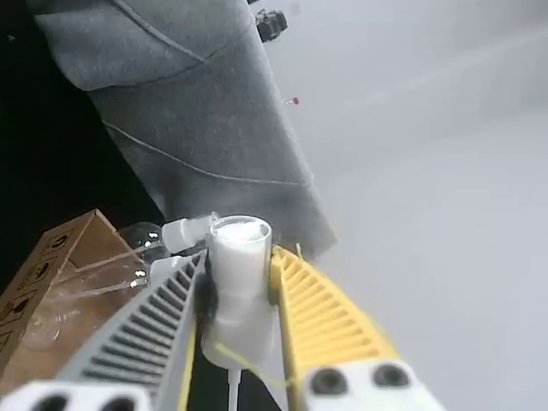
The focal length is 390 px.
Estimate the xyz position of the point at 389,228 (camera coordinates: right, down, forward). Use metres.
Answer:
(0.383, 0.082, 1.203)

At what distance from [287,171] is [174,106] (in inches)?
5.77

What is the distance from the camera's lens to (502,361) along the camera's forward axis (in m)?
0.83

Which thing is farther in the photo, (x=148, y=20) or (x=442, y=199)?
(x=442, y=199)

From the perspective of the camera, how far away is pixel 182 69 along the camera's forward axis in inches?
15.40

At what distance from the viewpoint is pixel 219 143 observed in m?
0.44

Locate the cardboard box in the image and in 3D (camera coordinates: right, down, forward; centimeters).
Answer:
[47,261], at (-15.5, 4.3, 27.9)

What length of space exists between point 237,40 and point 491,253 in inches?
37.42

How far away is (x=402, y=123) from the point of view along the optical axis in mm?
1485

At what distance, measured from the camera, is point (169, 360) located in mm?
86

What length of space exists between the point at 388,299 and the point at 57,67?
3.014 feet

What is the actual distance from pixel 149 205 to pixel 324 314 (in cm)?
44.4

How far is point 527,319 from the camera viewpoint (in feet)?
2.88

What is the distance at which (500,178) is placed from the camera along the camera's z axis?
119.5 cm

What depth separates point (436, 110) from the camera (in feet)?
4.76

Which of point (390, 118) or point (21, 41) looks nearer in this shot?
point (21, 41)

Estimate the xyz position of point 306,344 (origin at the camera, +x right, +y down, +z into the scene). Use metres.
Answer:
(0.010, 0.034, 0.092)

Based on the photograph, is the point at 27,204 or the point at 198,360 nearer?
the point at 27,204
